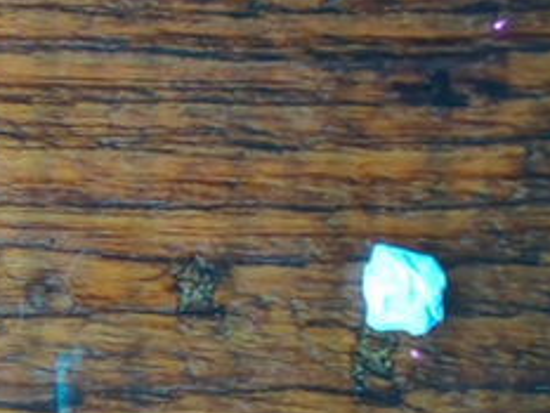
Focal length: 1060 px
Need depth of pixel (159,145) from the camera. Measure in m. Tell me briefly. 0.425 meters, roughly.
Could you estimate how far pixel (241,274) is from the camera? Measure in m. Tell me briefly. Roughly 0.430 meters.
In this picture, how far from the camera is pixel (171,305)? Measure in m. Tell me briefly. I'd estimate 0.426 meters.
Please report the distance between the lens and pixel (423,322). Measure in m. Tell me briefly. 0.441 meters, roughly.
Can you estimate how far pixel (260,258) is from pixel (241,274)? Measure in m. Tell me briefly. Somewhere around 0.010 meters.
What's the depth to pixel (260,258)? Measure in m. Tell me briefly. About 0.431 meters from the camera.
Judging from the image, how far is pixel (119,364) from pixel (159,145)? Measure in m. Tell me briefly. 0.090 meters
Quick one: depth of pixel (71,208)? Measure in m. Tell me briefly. Roughly 0.420 meters from the viewpoint.
